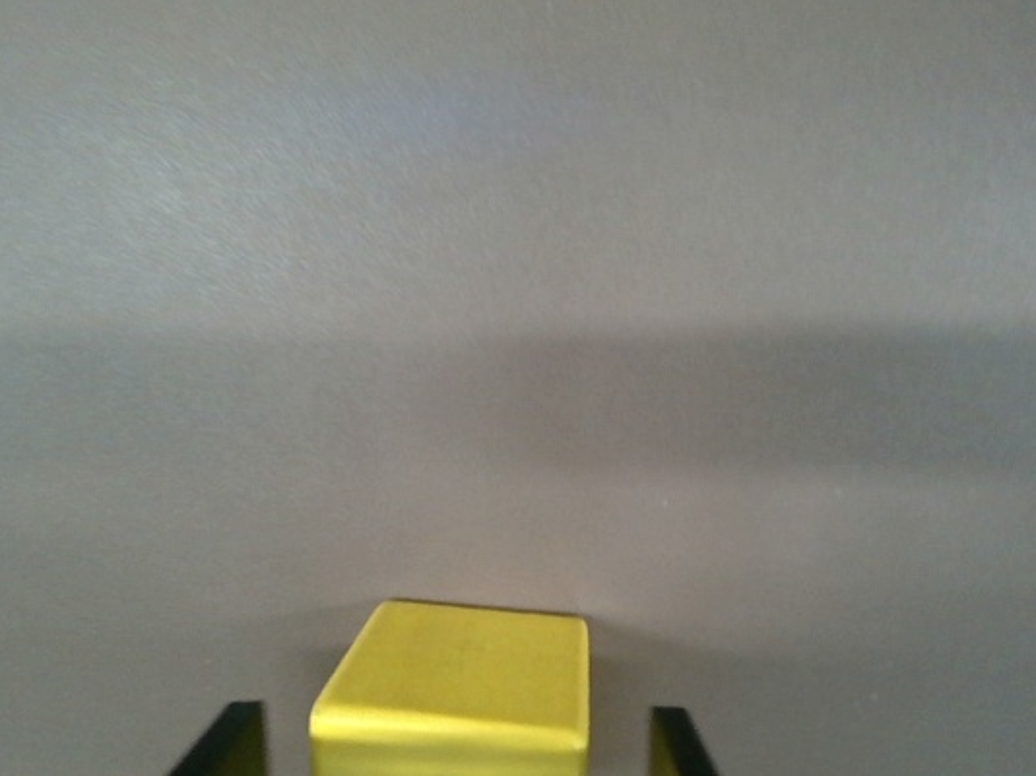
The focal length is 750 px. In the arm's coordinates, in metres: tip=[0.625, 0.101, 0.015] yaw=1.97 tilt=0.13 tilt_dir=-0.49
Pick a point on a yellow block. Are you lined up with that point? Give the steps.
Yellow block: at (454, 769)
Going straight down, the gripper lands at: (463, 734)
Gap right in the image ≈ 0.004 m
Gap up in the image ≈ 0.015 m (measured in the arm's xy plane; from this camera angle, the point appears below the landing spot)
Image right, in the arm's axes = (cos(yaw), sin(yaw)) = (cos(1.97), sin(1.97)) = (-0.389, 0.921)
Image up, in the arm's axes = (-sin(yaw), cos(yaw)) = (-0.921, -0.389)
Move = gap right * image right + gap up * image up = 0.004 * (-0.389, 0.921) + 0.015 * (-0.921, -0.389) = (-0.015, -0.002) m
New position = tip + move = (0.625, 0.101) + (-0.015, -0.002) = (0.610, 0.099) m
Length of the move = sqrt((-0.015)^2 + (-0.002)^2) = 0.015 m
Lined up (within 0.02 m)? 0.015 < 0.02, so yes
